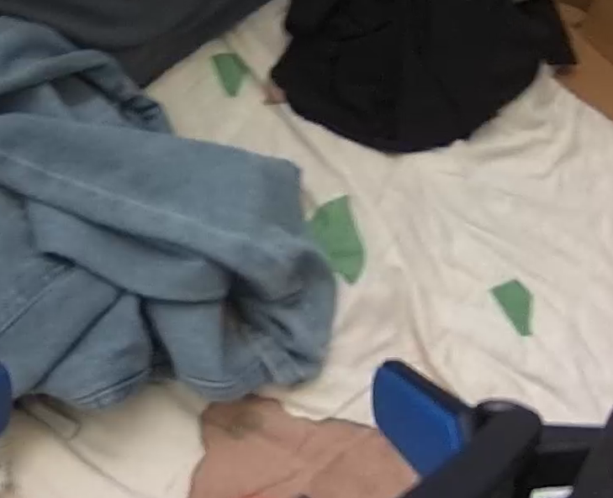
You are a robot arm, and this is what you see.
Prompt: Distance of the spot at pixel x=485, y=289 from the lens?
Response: 562 millimeters

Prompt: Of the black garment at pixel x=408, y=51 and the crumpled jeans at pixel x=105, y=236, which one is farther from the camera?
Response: the black garment

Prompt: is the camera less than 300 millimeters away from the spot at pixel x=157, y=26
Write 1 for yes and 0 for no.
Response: 0

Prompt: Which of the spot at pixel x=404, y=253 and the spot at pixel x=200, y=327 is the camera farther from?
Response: the spot at pixel x=404, y=253

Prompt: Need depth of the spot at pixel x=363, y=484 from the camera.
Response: 468 millimeters

